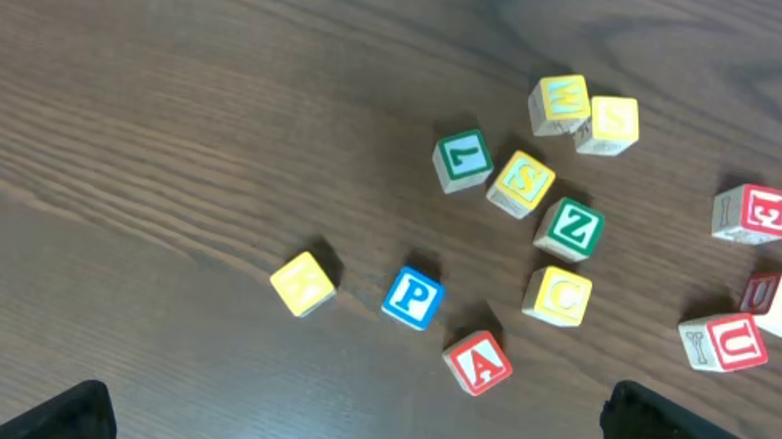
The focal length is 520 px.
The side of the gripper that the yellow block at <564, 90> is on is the right.
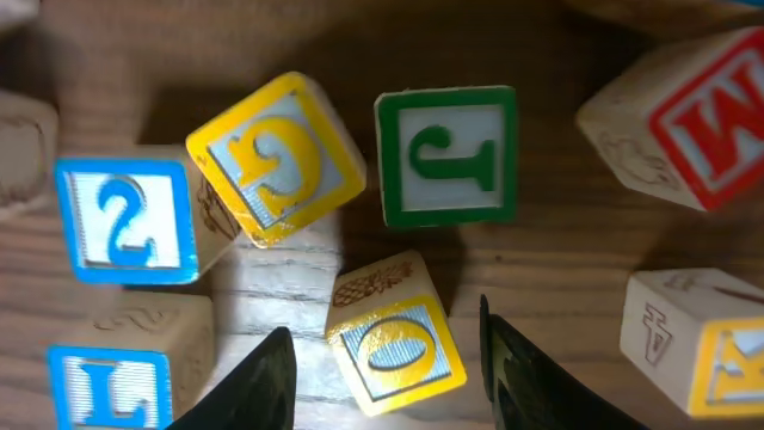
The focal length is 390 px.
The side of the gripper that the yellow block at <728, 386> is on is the right.
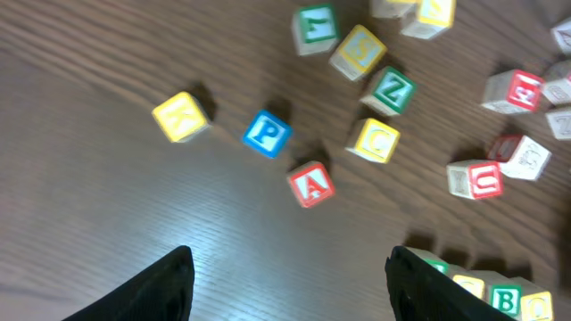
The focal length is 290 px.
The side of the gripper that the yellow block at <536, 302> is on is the right.
